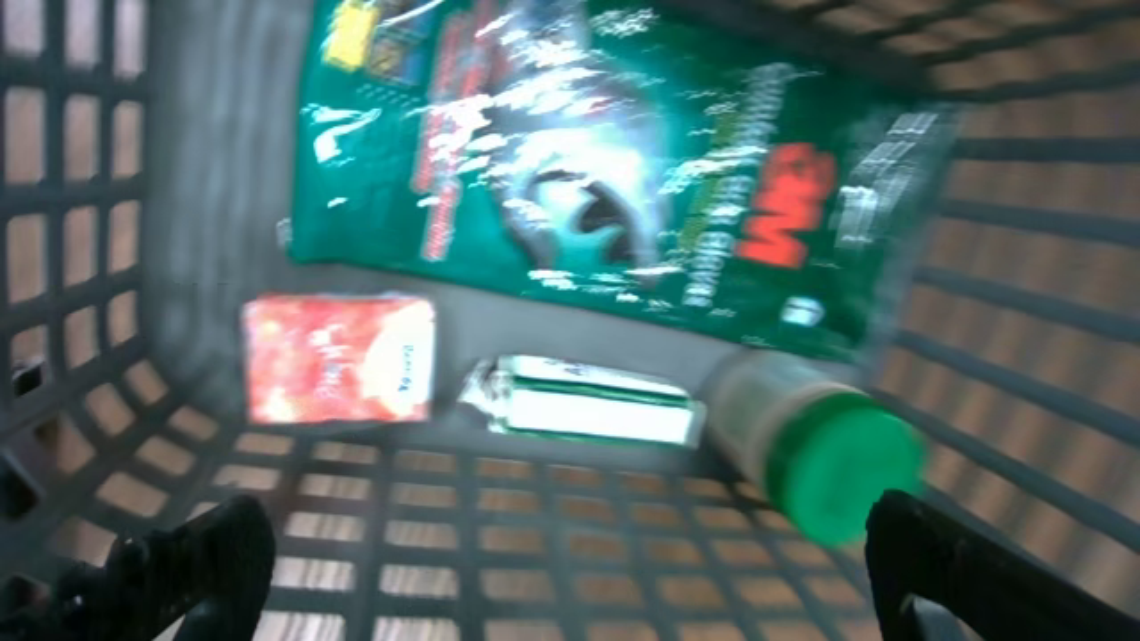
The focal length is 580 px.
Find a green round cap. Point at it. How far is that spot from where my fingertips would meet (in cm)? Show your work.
Where the fingertips would meet: pixel (565, 526), depth ~ 9.5 cm
Green round cap: pixel (845, 454), depth ~ 24.4 cm
Forward = object depth - fingertip depth = 24.4 - 9.5 = 14.9 cm
Right of the fingertips ~ 11.7 cm
Down from the fingertips ~ 2.3 cm
Total distance = sqrt(forward**2 + right**2 + down**2) = sqrt(14.9**2 + 11.7**2 + 2.3**2) = 19.1 cm
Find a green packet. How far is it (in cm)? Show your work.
Pixel: (572, 152)
Edges: (301, 99), (925, 216)
Span in pixels = sqrt((925 - 301)**2 + (216 - 99)**2) = 635 px
Real span ~ 29.1 cm
Distance = focal length * real span / span in pixels = 580 * 29.1 / 635 = 26.6 cm
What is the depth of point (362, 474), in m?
0.24
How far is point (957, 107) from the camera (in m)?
0.27
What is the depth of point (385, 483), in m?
0.24
